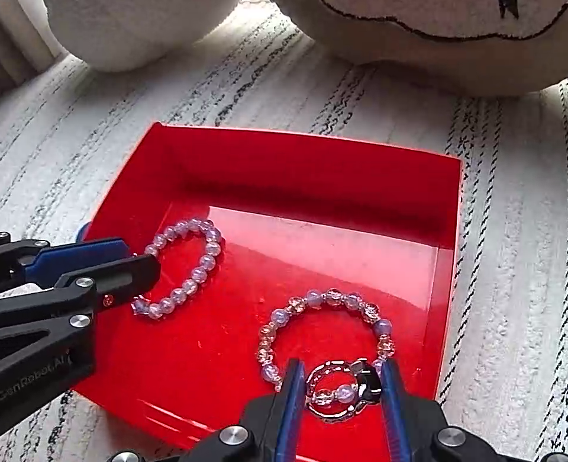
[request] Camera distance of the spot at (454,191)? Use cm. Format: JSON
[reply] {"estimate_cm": 18.1}
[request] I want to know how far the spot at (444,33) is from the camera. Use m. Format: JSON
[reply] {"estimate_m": 0.226}
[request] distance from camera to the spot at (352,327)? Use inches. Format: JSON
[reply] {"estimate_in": 7.7}
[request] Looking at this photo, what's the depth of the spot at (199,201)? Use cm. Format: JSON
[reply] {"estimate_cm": 26.4}
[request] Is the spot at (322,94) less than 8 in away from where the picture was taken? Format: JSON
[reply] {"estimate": false}
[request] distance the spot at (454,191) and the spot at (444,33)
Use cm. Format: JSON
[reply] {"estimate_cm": 13.9}
